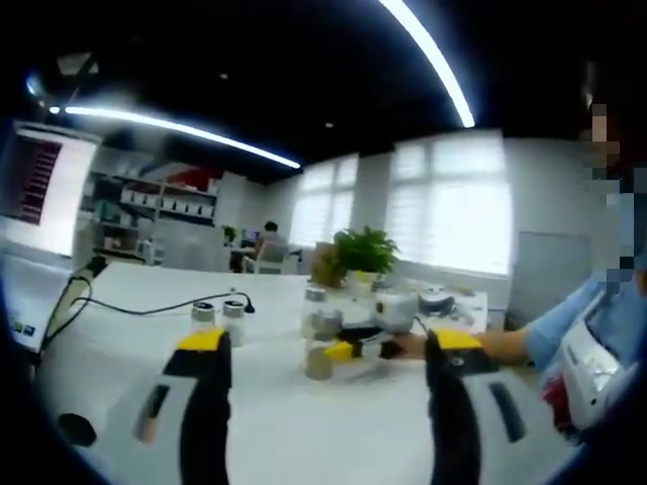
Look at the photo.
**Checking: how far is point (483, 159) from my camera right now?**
195.1 centimeters, roughly.

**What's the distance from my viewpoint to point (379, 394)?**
27.3 centimeters, roughly.

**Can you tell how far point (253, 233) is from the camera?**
Point (253, 233) sits about 348.4 centimeters away.

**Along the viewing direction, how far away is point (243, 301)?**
Roughly 67.6 centimeters from the viewpoint.

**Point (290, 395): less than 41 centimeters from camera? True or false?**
true

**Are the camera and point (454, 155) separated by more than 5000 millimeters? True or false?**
false

